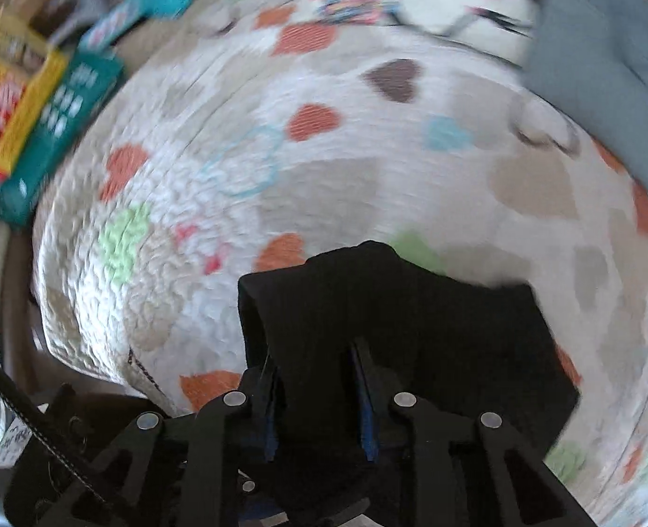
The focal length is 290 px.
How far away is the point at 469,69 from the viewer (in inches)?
11.11

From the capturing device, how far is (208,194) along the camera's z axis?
285mm

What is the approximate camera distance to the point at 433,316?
0.207 meters

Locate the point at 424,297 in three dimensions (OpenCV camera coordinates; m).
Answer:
(0.078, 0.026, 0.213)

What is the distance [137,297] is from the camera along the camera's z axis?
0.260 metres

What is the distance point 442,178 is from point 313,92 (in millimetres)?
184

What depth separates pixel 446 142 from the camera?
0.266m

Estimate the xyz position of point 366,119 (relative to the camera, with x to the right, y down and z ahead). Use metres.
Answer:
(0.048, -0.158, 0.288)

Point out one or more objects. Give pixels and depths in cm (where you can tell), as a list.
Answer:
- pants [414, 321]
- blanket [320, 170]: 27.8 cm

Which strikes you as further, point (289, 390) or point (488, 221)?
point (488, 221)

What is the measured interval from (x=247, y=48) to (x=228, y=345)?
1.351 feet

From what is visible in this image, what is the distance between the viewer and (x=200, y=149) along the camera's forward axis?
0.304m

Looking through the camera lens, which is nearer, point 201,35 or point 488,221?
point 488,221

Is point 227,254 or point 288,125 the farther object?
point 288,125

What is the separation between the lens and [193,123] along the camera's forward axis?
1.028 ft

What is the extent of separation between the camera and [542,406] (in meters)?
0.169

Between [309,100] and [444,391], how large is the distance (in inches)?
12.98

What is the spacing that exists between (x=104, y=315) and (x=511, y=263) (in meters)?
0.436
